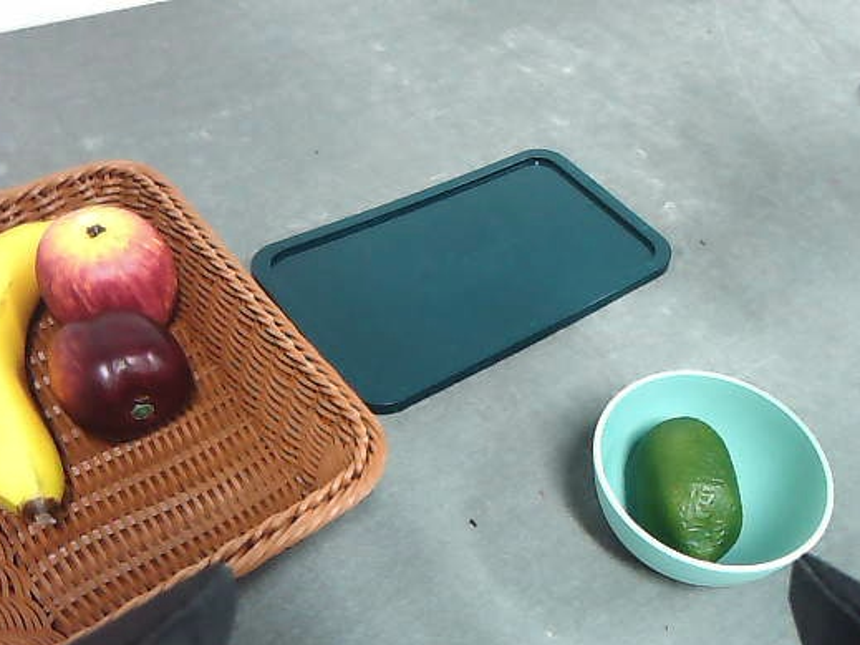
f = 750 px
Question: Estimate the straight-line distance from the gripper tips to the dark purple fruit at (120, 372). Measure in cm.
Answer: 31.3 cm

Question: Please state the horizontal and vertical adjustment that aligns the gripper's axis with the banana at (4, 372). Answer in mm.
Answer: Left 256 mm and down 49 mm

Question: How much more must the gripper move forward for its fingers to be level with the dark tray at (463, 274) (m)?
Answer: 0.406 m

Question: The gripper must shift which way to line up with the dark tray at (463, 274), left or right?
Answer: Left

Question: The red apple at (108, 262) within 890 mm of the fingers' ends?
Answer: Yes

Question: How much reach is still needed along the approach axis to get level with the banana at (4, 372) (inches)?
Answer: 9.9 in

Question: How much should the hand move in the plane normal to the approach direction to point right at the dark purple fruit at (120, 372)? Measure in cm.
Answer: Left 19.3 cm and down 4.5 cm

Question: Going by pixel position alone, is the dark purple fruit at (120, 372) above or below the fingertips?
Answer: Above

